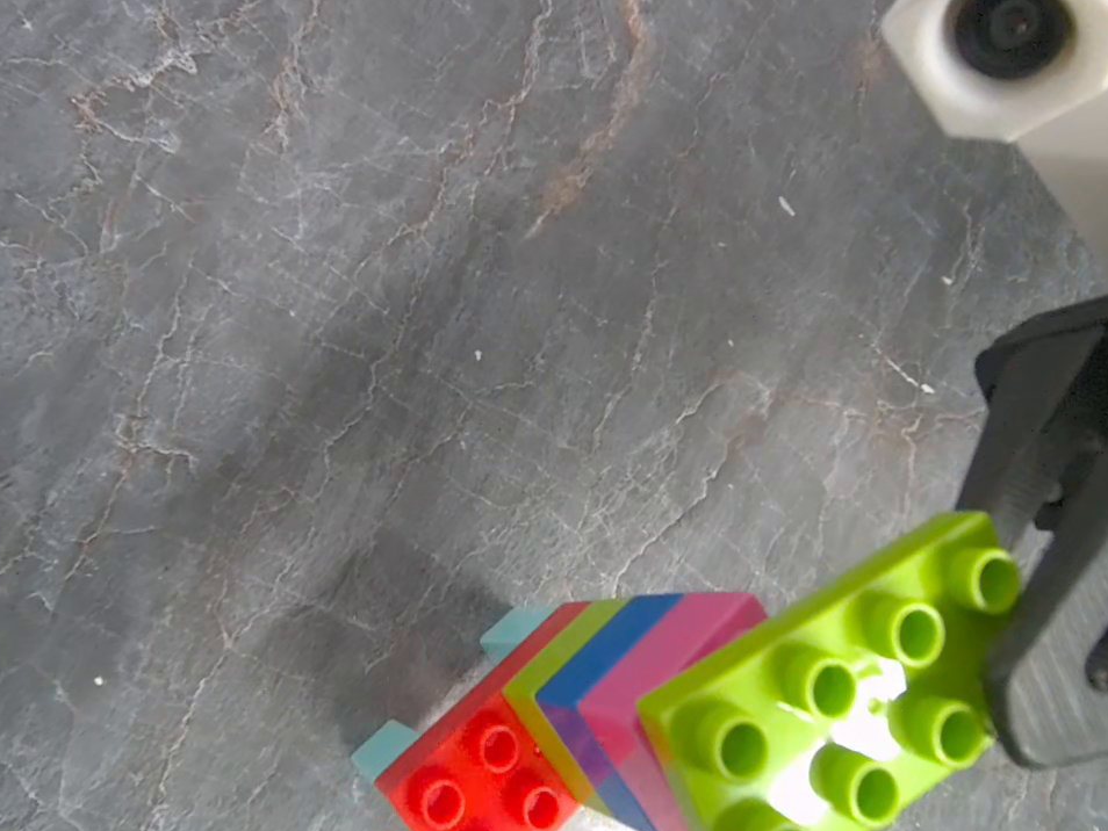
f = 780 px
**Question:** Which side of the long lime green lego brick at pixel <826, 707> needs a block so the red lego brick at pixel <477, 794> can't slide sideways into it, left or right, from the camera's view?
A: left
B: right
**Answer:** A

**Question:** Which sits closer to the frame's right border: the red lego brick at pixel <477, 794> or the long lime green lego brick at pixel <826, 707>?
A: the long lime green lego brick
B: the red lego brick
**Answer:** A

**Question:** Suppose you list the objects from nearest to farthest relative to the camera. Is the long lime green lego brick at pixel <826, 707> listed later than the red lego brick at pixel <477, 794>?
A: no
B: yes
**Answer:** A

